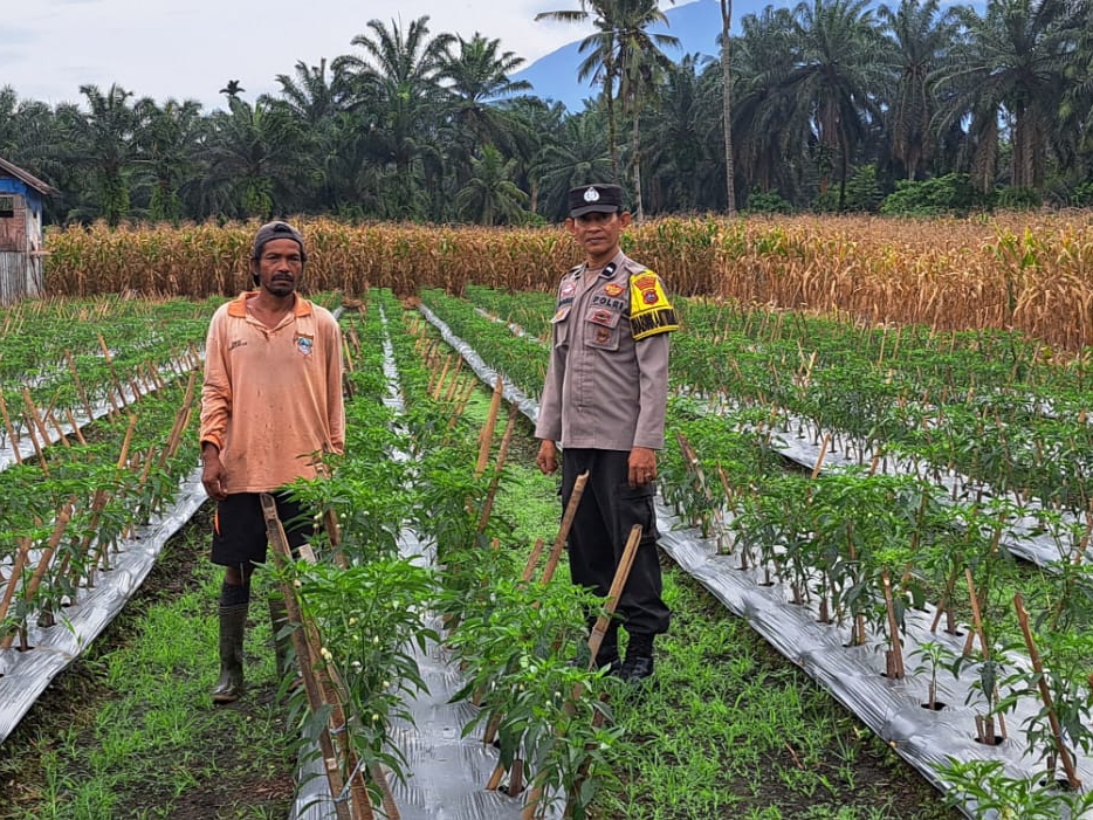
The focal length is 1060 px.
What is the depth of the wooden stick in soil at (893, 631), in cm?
365.6
